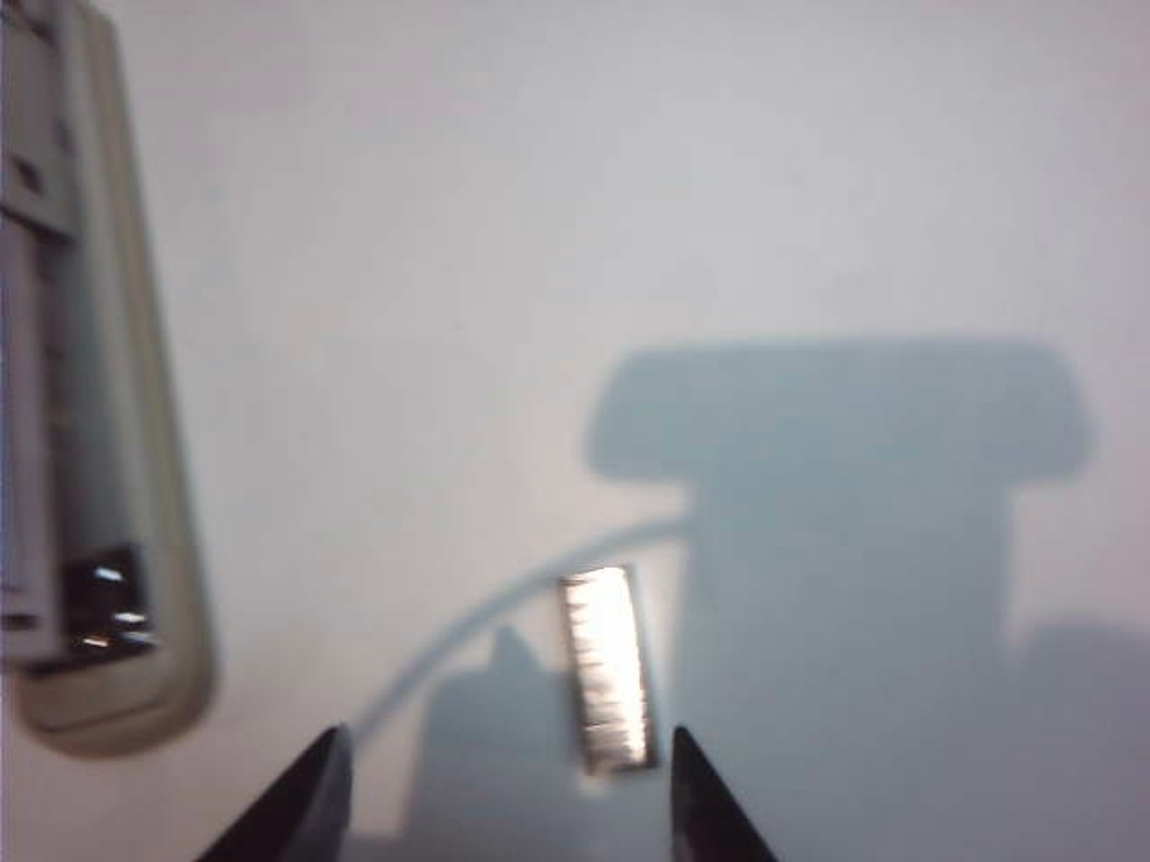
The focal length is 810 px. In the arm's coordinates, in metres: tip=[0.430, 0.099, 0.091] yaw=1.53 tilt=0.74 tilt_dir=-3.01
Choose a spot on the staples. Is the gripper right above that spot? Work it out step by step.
Staples: pixel (604, 670)
Where the gripper would land: (581, 689)
Gap right in the image ≈ 0.004 m
Gap up in the image ≈ 0.003 m
Image right, in the arm's axes = (cos(yaw), sin(yaw)) = (cos(1.53), sin(1.53)) = (0.041, 0.999)
Image up, in the arm's axes = (-sin(yaw), cos(yaw)) = (-0.999, 0.041)
Move = gap right * image right + gap up * image up = 0.004 * (0.041, 0.999) + 0.003 * (-0.999, 0.041) = (-0.003, 0.004) m
Target = tip + move = (0.430, 0.099) + (-0.003, 0.004) = (0.427, 0.103) m
Distance to move = sqrt((-0.003)^2 + 0.004^2) = 0.005 m
Lined up (within 0.02 m)? 0.005 < 0.02, so yes
